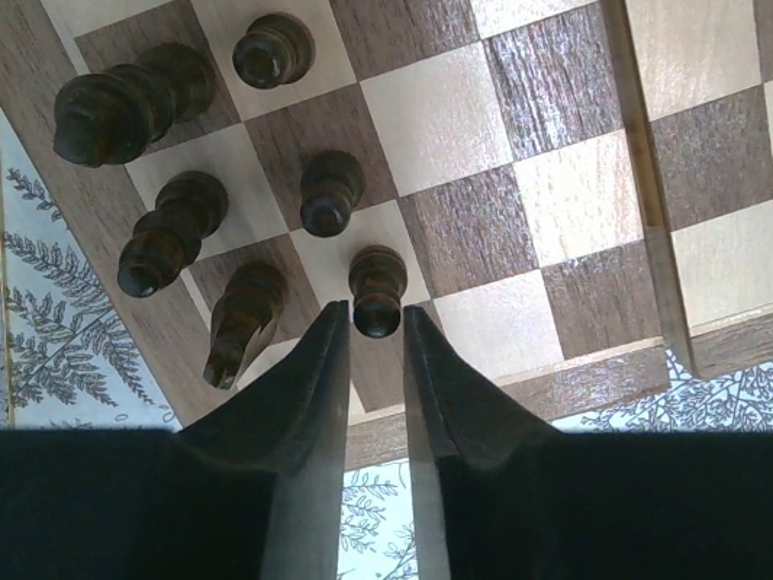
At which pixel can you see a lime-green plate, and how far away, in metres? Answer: Not in frame.
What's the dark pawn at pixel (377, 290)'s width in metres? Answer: 0.013
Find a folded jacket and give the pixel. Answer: Not in frame.
